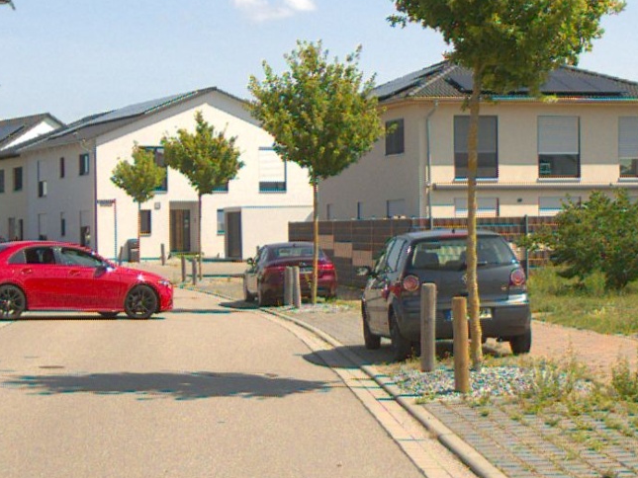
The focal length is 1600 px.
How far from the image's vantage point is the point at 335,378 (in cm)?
1666

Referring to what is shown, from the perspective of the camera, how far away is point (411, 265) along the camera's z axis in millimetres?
18657

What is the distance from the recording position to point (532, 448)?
36.2 ft

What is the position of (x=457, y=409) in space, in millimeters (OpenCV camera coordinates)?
(1154, 1365, 13455)

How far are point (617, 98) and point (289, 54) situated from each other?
81.1 ft

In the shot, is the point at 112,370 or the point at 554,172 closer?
the point at 112,370

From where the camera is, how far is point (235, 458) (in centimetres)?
1088

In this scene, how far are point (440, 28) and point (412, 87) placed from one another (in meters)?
39.5

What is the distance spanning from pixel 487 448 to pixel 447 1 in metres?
5.49

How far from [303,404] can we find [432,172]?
41.5 meters

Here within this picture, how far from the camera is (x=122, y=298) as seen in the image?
30296 millimetres

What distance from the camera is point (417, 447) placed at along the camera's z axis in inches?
455

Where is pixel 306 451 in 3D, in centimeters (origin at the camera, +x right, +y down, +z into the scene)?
(-9, 143, 1123)

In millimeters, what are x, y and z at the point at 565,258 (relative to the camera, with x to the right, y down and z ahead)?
(5236, 394, 34324)

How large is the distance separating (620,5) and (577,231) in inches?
760

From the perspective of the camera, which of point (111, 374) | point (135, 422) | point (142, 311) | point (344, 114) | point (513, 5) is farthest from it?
point (344, 114)

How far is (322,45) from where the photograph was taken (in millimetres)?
35409

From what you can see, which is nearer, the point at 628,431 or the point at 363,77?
the point at 628,431

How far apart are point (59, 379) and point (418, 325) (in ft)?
14.5

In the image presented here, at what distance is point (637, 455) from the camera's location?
1057cm

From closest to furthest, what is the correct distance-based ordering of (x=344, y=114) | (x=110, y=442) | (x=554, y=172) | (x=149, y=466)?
(x=149, y=466), (x=110, y=442), (x=344, y=114), (x=554, y=172)

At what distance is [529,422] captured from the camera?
12.5m

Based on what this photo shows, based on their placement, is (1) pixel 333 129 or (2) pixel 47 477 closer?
(2) pixel 47 477
